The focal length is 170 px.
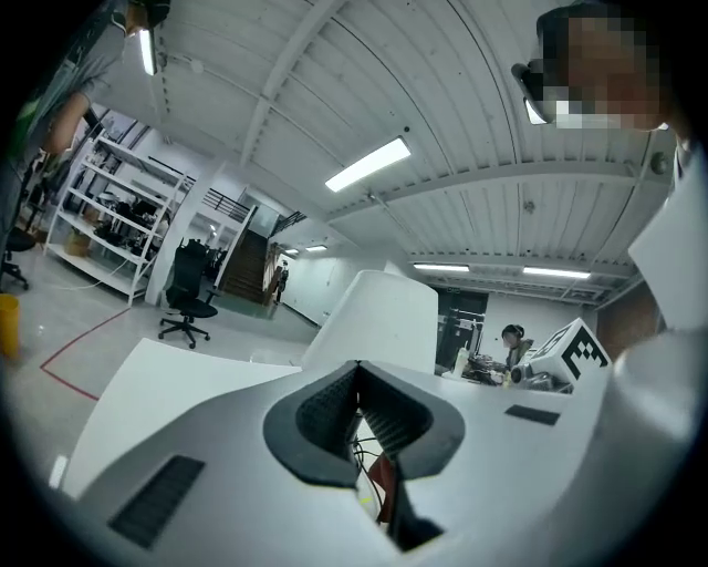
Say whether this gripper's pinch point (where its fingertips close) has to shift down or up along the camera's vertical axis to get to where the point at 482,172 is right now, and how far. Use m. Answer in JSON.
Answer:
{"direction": "up", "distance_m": 1.220}

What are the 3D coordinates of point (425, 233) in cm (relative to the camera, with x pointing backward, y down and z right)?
(-298.4, -91.0, 135.0)

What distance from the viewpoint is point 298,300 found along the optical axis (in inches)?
209.96

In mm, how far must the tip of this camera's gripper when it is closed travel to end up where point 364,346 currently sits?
85

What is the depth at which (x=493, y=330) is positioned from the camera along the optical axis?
3.235 meters

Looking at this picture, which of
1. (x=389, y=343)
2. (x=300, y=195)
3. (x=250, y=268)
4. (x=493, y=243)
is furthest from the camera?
(x=250, y=268)

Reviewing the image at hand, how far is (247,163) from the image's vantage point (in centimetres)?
227.9

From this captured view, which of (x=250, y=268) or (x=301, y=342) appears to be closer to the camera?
(x=301, y=342)

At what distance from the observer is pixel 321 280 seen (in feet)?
16.139

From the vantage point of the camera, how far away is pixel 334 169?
2.206m

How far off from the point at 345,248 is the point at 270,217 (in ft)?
10.056

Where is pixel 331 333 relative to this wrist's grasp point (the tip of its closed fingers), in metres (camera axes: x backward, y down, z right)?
(-0.106, 0.018, -0.039)

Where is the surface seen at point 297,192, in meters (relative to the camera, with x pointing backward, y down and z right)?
(-2.973, -1.747, -1.130)

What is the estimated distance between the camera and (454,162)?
4.785ft

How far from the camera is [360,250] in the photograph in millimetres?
4260

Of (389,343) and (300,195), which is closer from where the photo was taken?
(389,343)

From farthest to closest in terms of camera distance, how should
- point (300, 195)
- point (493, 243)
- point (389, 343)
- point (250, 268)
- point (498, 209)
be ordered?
1. point (250, 268)
2. point (300, 195)
3. point (493, 243)
4. point (498, 209)
5. point (389, 343)

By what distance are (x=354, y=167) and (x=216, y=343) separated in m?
2.747

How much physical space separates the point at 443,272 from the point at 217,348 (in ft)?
15.303

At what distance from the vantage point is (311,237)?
15.938 ft

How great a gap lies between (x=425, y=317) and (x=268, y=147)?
10.155 feet

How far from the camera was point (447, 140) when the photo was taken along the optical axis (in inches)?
49.37

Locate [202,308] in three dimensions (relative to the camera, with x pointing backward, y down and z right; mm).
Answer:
(-1600, 335, -1831)

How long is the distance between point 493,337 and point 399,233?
3.327m

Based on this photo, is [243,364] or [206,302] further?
[206,302]

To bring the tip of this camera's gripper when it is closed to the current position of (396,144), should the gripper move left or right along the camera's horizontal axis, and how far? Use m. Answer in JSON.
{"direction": "right", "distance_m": 0.353}

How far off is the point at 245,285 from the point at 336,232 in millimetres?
3055
